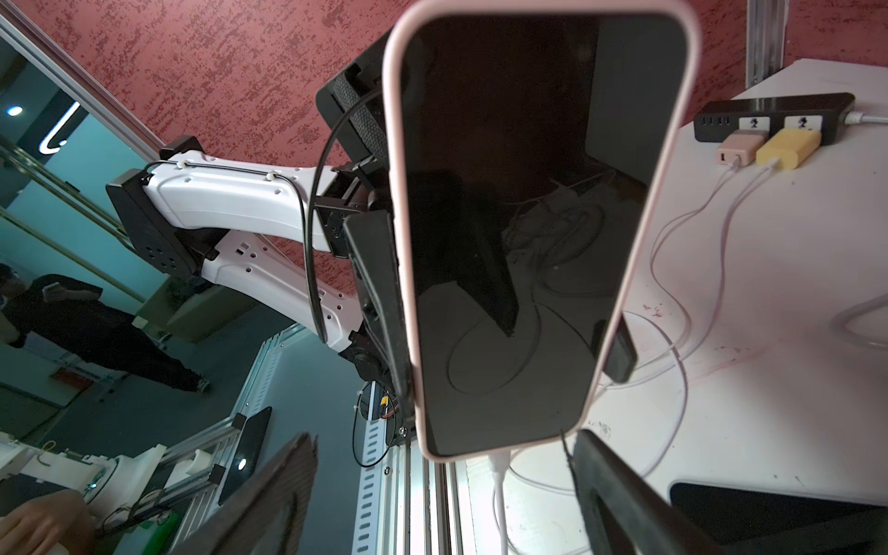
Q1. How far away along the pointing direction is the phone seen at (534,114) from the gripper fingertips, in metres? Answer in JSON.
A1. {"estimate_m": 0.022}

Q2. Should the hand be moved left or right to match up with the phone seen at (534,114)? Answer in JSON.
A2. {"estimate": "right"}

